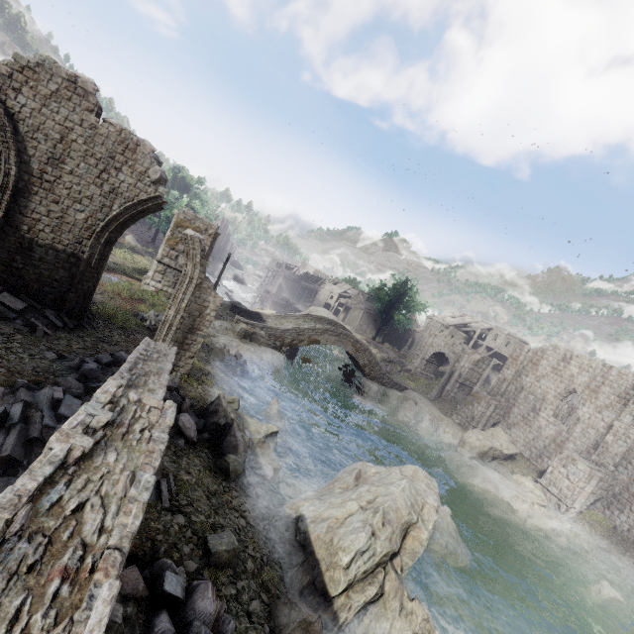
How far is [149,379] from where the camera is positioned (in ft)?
21.2

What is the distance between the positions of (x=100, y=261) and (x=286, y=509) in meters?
10.6

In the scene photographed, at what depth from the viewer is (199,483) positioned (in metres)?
8.35

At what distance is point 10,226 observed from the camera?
10156 millimetres

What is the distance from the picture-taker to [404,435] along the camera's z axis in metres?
25.2

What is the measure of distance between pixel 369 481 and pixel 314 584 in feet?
14.7

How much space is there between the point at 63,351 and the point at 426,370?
3771 cm

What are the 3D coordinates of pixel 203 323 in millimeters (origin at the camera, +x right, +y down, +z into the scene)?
(-4719, 268, 13188)

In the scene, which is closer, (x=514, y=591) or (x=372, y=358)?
(x=514, y=591)

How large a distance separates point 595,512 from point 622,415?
6859mm

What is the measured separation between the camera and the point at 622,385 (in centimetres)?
2298

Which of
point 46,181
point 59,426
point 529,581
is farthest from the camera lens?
point 529,581

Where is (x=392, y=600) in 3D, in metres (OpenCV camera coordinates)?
(1.88, 7.02, 7.84)

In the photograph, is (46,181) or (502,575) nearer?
(46,181)

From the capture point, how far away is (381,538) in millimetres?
8031

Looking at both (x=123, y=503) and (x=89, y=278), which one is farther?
(x=89, y=278)

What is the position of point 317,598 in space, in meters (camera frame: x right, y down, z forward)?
(0.01, 6.42, 7.23)

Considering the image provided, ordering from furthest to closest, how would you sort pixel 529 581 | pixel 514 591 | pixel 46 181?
pixel 529 581 → pixel 514 591 → pixel 46 181

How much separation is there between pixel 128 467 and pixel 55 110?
475 inches

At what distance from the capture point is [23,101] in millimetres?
9375

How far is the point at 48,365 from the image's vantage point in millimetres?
8828

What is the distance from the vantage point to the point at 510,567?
14969 mm

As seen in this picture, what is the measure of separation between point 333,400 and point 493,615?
51.9 ft
